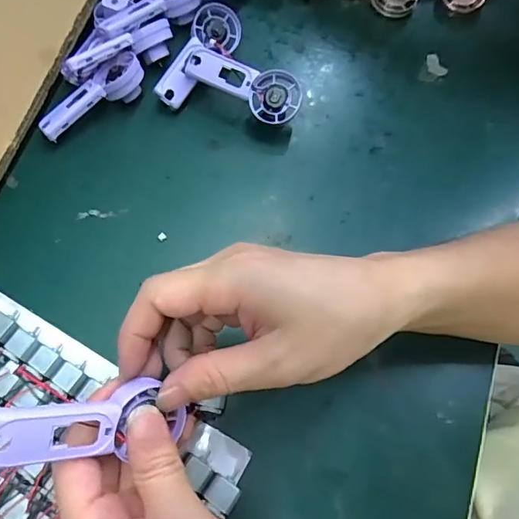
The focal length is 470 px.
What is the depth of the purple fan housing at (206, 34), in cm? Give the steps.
Edge pixels: (229, 7), (172, 110)
Real size ≈ 9.5 cm
Size in pixels = √((229 − 172)² + (110 − 7)²) = 118 px
Depth = focal length × real size / size in pixels = 470 × 9.5 / 118 = 37.8 cm
